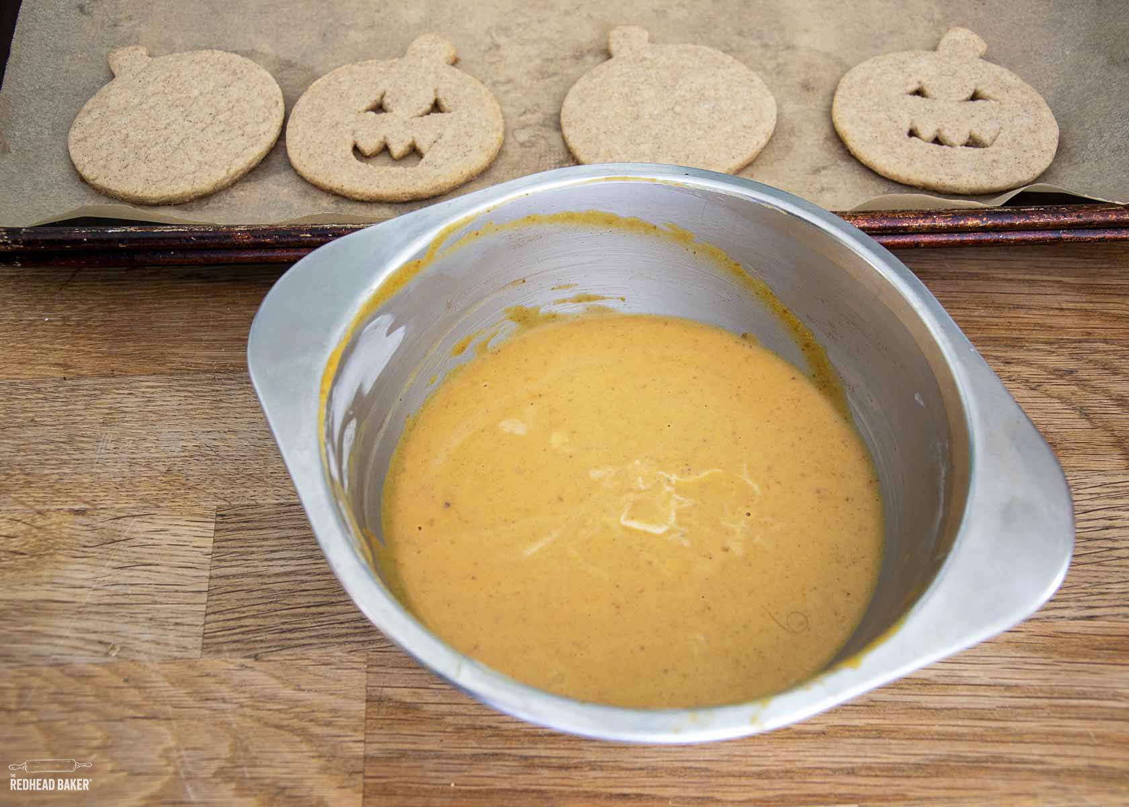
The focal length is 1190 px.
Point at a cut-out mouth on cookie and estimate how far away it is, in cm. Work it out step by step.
Position in the image: (955, 134)
Opposite edges: (906, 132), (998, 136)
Apparent size = sqrt((998 - 906)**2 + (136 - 132)**2) = 92 px
True size ~ 3.5 cm
Depth = focal length * true size / apparent size = 1190 * 3.5 / 92 = 45.3 cm
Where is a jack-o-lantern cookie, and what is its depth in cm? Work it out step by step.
Position in the image: (946, 119)
Opposite edges: (836, 99), (1057, 139)
Apparent size = sqrt((1057 - 836)**2 + (139 - 99)**2) = 225 px
True size ~ 8.7 cm
Depth = focal length * true size / apparent size = 1190 * 8.7 / 225 = 46.0 cm
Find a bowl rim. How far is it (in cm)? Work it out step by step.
Position in the image: (891, 656)
Opposite edges: (247, 356), (1066, 565)
Apparent size = sqrt((1066 - 247)**2 + (565 - 356)**2) = 845 px
True size ~ 21.0 cm
Depth = focal length * true size / apparent size = 1190 * 21.0 / 845 = 29.6 cm
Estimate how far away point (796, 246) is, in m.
0.36
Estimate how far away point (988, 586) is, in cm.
28.3
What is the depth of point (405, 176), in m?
0.44
